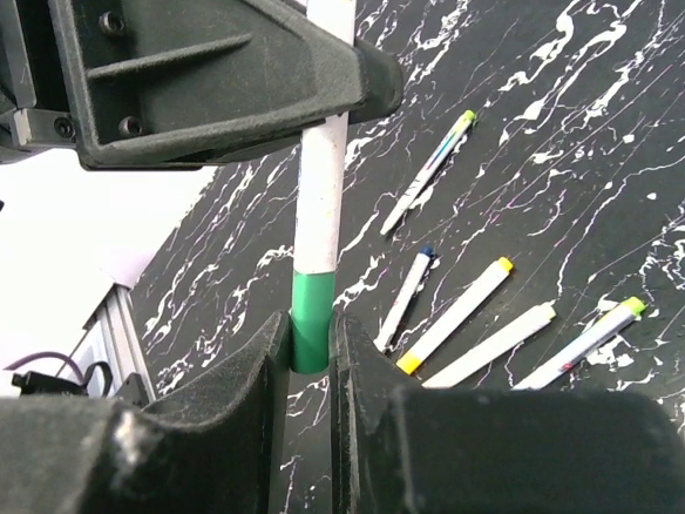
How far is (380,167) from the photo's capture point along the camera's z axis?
1.485 ft

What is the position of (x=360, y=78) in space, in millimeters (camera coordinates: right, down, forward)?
(4, -42, 110)

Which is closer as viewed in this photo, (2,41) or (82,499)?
(82,499)

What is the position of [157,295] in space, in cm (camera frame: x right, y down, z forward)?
(-25.7, 5.3, 63.6)

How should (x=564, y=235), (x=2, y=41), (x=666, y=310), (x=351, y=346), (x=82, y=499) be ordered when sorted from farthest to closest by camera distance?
(x=564, y=235), (x=666, y=310), (x=2, y=41), (x=351, y=346), (x=82, y=499)

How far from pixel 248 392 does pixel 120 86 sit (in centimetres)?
10.1

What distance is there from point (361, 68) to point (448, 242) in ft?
0.873

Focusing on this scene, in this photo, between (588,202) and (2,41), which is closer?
(2,41)

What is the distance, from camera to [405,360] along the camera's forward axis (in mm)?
328

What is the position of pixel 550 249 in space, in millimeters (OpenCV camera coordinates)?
(138, -5, 307)

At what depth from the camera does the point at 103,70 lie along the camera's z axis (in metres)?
0.127

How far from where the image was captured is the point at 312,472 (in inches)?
13.66

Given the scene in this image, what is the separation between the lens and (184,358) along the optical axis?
525mm

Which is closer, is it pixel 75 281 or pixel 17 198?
pixel 17 198

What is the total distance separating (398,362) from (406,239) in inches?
4.23

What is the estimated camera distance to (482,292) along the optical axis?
315 mm

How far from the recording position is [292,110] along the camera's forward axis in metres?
0.117

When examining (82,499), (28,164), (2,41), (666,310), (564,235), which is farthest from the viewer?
(28,164)

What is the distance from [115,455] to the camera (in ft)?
0.102

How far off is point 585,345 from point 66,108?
268 millimetres

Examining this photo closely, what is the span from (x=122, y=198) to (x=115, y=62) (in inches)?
23.64

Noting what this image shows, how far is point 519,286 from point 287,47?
0.245 metres

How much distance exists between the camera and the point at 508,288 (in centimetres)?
31.3
